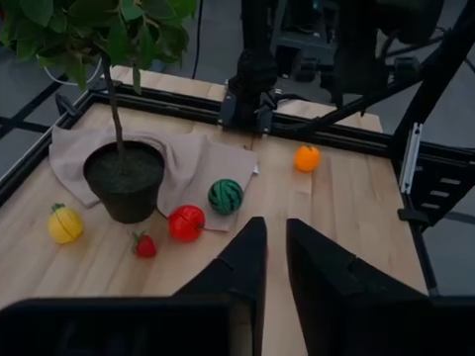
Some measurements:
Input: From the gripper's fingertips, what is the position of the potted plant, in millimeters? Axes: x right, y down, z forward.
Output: (-112, -160, 201)
